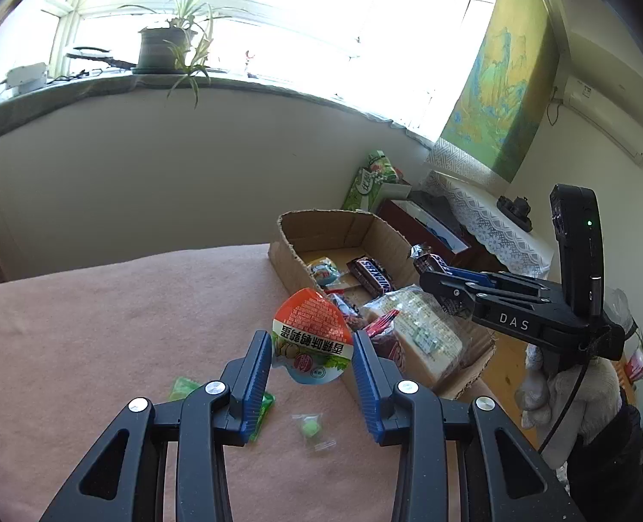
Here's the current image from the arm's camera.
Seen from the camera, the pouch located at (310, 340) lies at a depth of 11.5 cm.
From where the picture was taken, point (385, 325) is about 21.5 cm away.
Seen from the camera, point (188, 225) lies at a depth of 66.8 cm.
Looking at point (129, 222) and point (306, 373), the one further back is point (129, 222).
